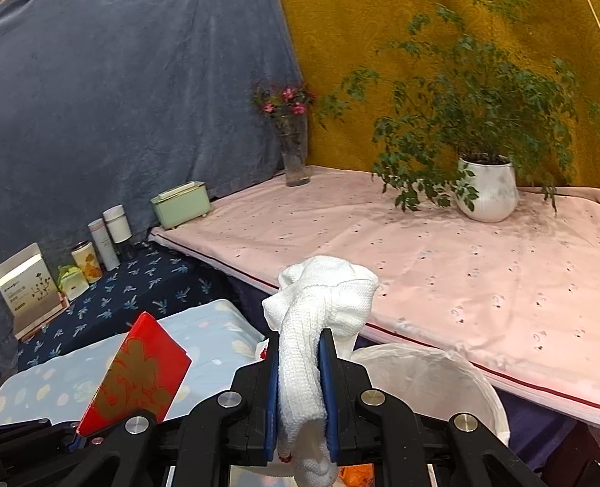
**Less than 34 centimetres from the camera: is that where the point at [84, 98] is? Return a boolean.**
false

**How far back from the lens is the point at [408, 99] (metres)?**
0.743 metres

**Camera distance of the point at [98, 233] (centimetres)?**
91.3 centimetres

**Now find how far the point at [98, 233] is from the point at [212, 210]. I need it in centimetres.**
43.9 centimetres

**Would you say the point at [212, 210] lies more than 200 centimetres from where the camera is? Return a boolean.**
false

